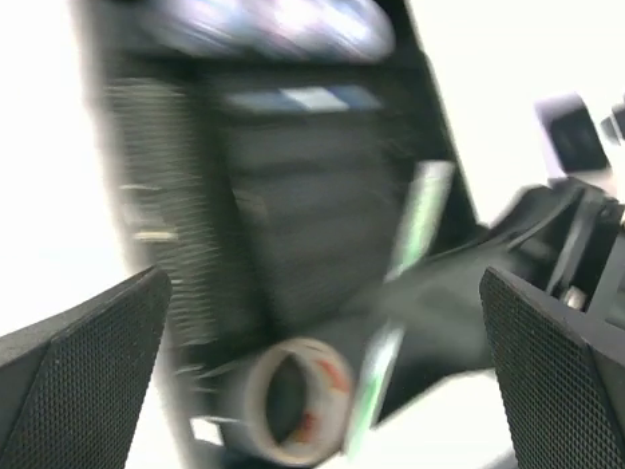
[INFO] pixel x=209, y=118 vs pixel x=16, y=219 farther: Pixel x=209, y=118
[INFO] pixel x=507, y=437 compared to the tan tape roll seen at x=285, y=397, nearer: The tan tape roll seen at x=285, y=397
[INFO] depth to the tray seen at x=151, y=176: 38.8 centimeters
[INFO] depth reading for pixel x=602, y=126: 29.2 centimeters
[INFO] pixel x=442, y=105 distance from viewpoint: 59.0 centimeters
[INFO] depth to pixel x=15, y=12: 35.9 centimeters
